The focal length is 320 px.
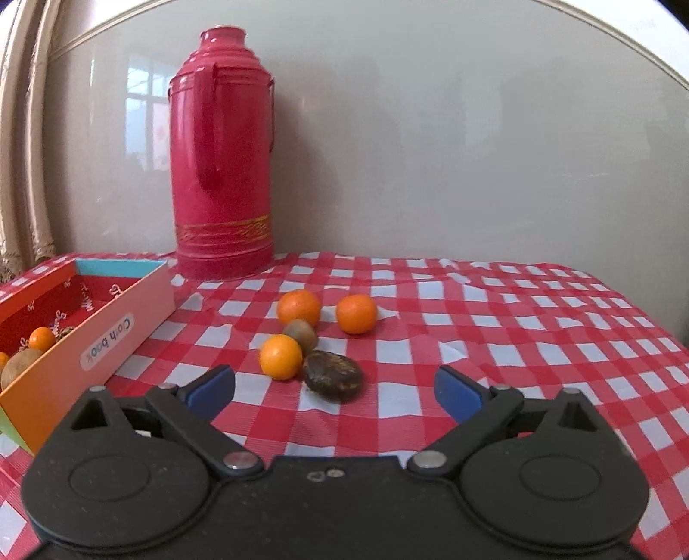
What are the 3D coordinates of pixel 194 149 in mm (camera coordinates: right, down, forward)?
(-167, -169, 326)

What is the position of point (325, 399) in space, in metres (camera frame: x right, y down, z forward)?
(-0.008, 0.075, 0.215)

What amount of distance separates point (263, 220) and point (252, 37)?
0.338 m

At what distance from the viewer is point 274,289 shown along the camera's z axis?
1.274 ft

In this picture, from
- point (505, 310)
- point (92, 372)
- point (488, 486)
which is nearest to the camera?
point (488, 486)

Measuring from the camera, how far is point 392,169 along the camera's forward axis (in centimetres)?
48.0

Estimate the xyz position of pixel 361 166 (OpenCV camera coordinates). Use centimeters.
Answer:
(4.0, -20.1, 48.3)

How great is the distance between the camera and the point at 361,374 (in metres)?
0.219

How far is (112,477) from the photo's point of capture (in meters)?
0.042

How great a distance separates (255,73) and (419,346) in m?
0.380

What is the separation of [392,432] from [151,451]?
0.162 metres

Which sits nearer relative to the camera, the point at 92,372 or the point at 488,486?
the point at 488,486

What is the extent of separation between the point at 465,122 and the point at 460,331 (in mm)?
352

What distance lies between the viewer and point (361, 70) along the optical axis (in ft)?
1.378

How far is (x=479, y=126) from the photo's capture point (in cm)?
43.5

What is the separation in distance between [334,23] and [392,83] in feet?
0.486

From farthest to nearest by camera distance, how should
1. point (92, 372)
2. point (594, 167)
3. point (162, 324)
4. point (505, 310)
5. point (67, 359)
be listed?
1. point (594, 167)
2. point (505, 310)
3. point (162, 324)
4. point (92, 372)
5. point (67, 359)

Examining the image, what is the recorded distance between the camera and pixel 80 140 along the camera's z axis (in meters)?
0.485

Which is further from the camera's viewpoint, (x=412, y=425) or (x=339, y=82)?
(x=339, y=82)

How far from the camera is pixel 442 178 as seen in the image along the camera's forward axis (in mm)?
477

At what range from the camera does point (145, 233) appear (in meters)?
0.554

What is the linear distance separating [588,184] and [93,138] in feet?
3.307

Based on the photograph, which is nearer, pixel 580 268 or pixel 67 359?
pixel 67 359
